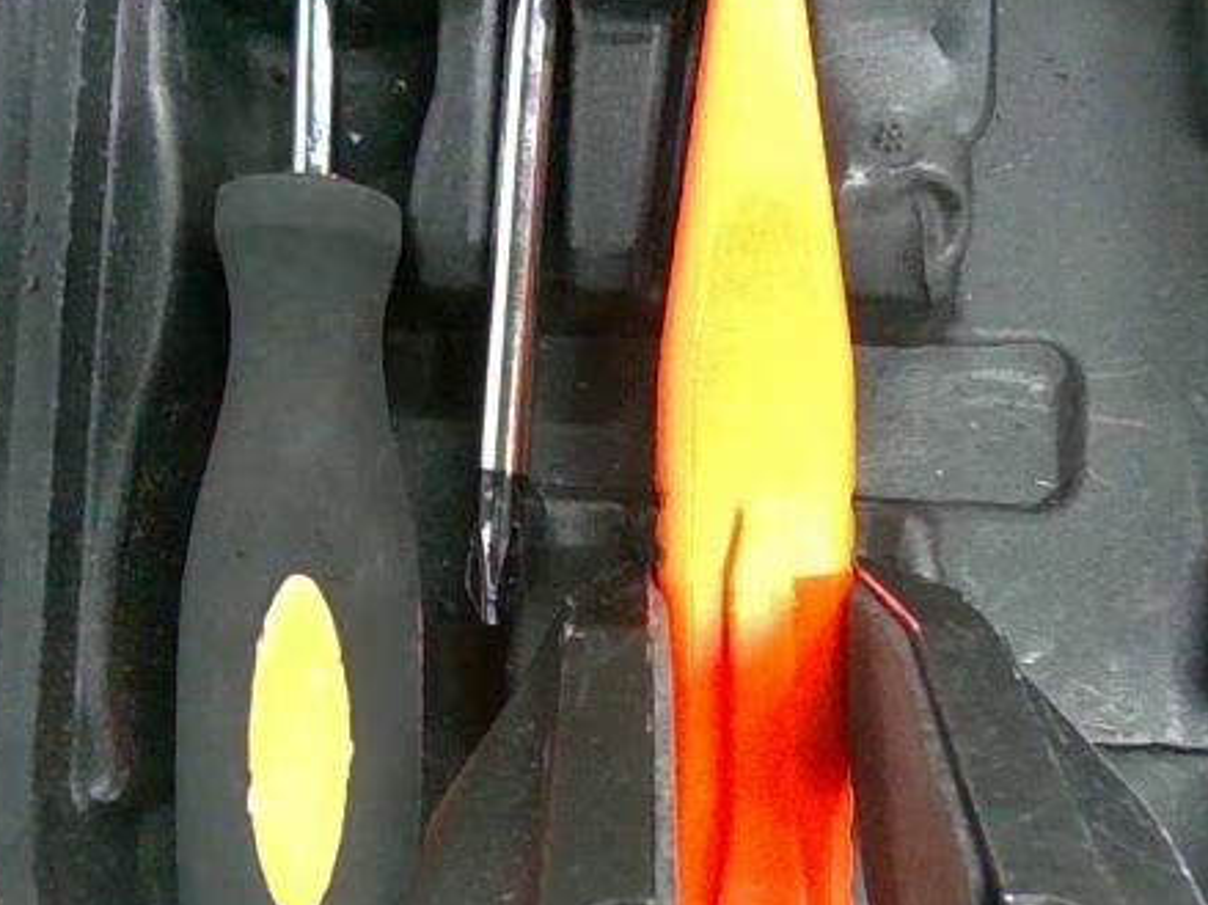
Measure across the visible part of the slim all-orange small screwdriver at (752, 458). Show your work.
True span ≈ 1.7 cm
Endpoints: (656, 458), (857, 458)
Span in the image = 857 − 656 = 201 px
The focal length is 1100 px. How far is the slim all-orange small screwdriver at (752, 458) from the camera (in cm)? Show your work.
Depth = focal length × true span ÷ span in the image = 1100 × 1.7 ÷ 201 = 9.3 cm
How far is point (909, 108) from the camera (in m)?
0.10
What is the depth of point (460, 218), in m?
0.11
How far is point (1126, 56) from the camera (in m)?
0.12
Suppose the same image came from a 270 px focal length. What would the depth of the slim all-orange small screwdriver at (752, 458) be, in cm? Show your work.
Depth = focal length × true span ÷ span in the image = 270 × 1.7 ÷ 201 = 2.3 cm
